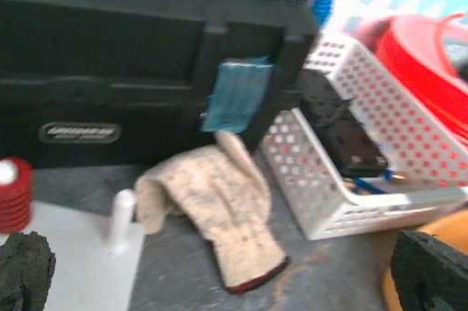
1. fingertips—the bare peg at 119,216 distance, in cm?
17.3 cm.
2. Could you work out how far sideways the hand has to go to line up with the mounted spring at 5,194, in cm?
Left 14.5 cm.
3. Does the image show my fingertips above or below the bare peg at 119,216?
Below.
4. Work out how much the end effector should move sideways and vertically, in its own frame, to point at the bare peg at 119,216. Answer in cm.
Left 7.5 cm / down 8.4 cm.
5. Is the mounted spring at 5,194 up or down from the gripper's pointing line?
Down.
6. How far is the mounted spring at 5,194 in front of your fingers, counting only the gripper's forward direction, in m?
0.121 m.
